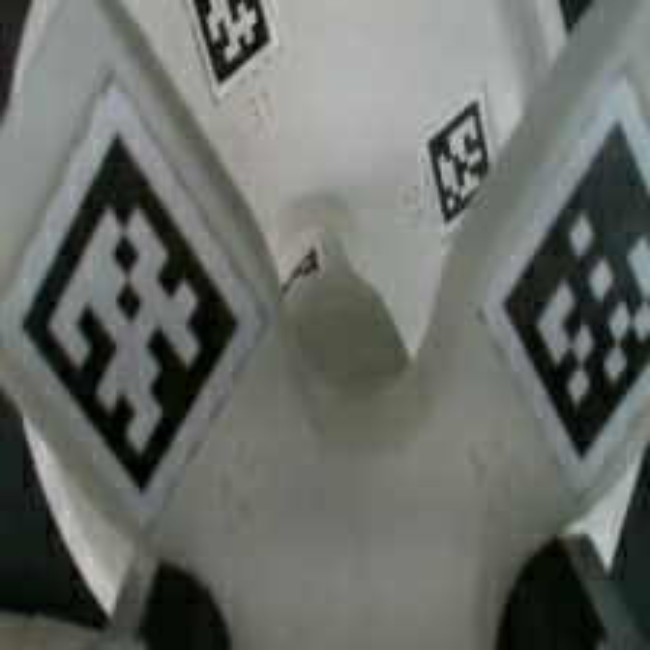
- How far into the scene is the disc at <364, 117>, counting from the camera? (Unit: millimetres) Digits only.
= 167
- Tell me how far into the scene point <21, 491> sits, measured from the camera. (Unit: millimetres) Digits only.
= 179
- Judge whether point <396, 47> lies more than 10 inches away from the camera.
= no
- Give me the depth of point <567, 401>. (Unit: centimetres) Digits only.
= 6.5
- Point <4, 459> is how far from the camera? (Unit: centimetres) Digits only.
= 17.5
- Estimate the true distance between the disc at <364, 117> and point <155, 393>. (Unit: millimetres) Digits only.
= 122
